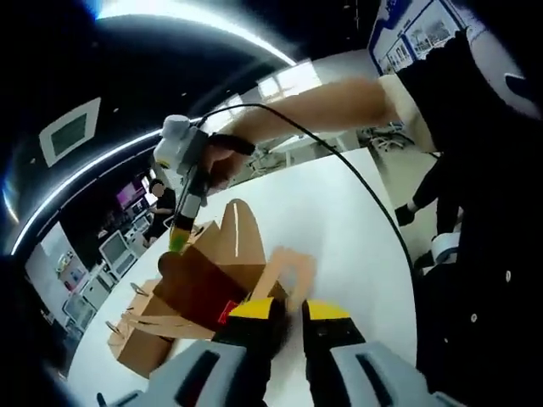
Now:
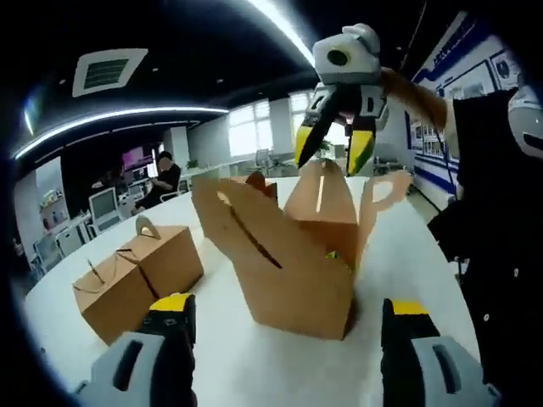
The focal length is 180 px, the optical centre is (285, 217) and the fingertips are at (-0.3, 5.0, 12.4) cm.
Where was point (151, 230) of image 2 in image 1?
[140, 290]
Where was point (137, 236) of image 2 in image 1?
[136, 295]
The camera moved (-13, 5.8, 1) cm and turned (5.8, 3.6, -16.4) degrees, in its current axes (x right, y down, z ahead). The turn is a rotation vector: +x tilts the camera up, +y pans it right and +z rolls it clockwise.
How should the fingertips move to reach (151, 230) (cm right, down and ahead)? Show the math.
Match in image 1: (140, 290)
Lens distortion: too large to triangulate
Depth by eye ≈ 19.5 cm
Right of the camera ≈ -18.3 cm
Down from the camera ≈ 1.8 cm
From the fingertips = (right, down, depth) - fingertips = (-18.3, 1.8, 19.5) - (-0.3, 5.0, 12.4) = (-18.0, -3.2, 7.1) cm
Is that point where the fingertips would close? no
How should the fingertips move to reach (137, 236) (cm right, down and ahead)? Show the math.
Match in image 1: (136, 295)
Lens distortion: too large to triangulate
Depth by eye ≈ 20.3 cm
Right of the camera ≈ -22.4 cm
Down from the camera ≈ 3.0 cm
From the fingertips = (right, down, depth) - fingertips = (-22.4, 3.0, 20.3) - (-0.3, 5.0, 12.4) = (-22.1, -2.0, 7.9) cm
Is that point where the fingertips would close? no
